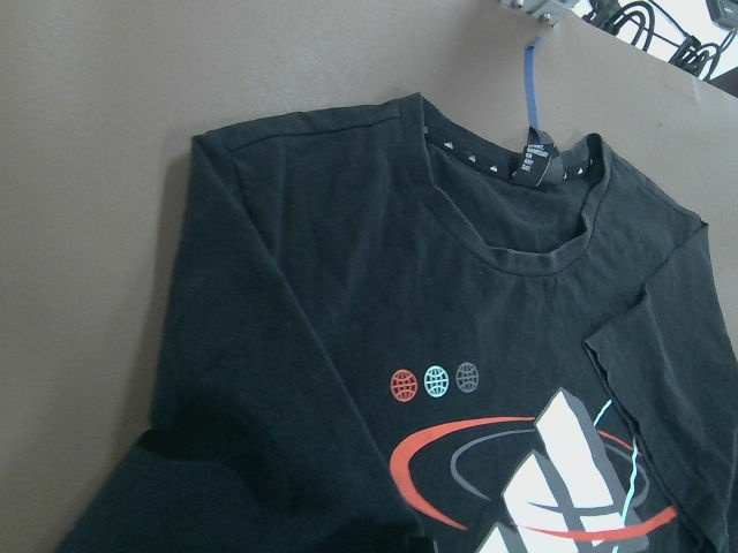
> What's the straight distance from point (2, 210) over to point (232, 57)? Report lengths in cm. Leave out the unit.
13.9
> how far between point (723, 522) and point (308, 248)
Report lengths in cm. Leave out the unit.
36.5
> Less than 15 cm from the camera: is that where point (2, 210) is? Return a boolean.
false
> Distance from camera: which is greater, point (232, 57) or point (723, 522)?
point (723, 522)
> Which is farther from the spot the photo was taken from, point (334, 32) or point (308, 248)?
point (334, 32)
